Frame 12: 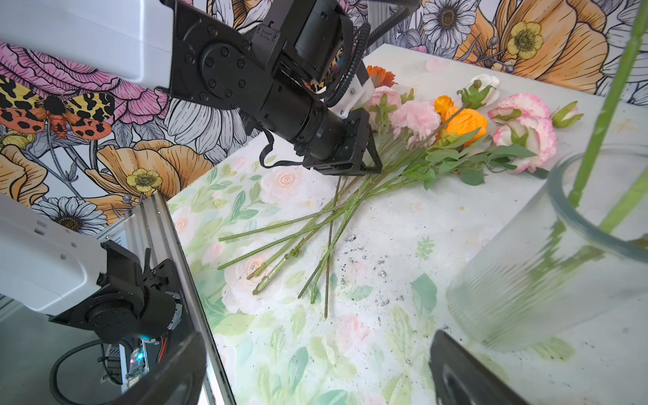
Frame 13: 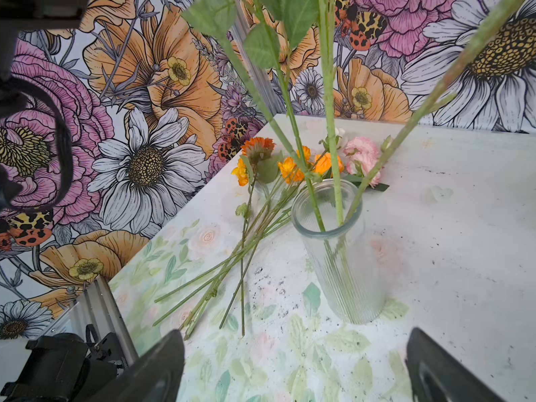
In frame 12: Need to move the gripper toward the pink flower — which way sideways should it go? right
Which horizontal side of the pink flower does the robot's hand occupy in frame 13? left
